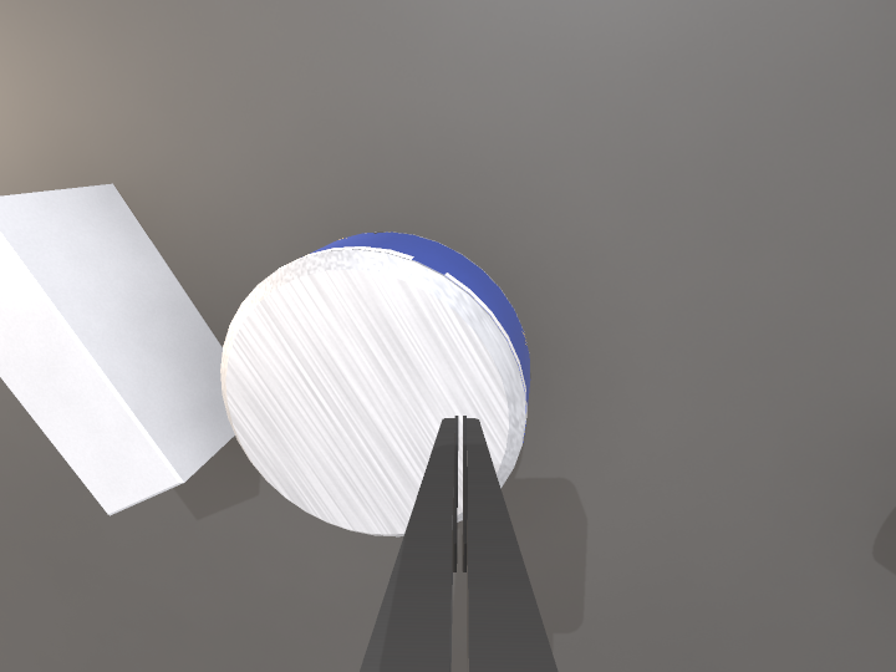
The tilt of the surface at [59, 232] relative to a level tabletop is 90 degrees.
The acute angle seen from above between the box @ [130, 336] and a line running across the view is 61 degrees.
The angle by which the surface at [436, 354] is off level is 0 degrees.
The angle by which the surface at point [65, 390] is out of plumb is 90 degrees.
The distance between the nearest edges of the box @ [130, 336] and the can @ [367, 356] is 0.4 inches.
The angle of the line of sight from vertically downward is 23 degrees.
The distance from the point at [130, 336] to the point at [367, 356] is 2.8 inches.
